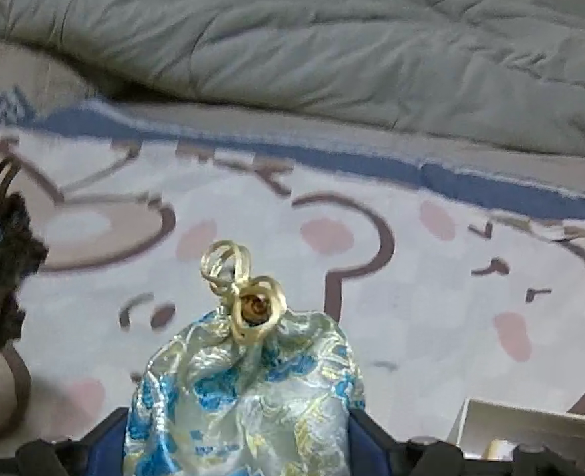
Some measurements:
Of the two, point 2,262 and point 556,474, the farther is point 2,262.
Point 199,403 appears at a camera distance of 12.0 cm.
The 3D distance between point 127,283 and point 2,262 comes to 19.0 cm.
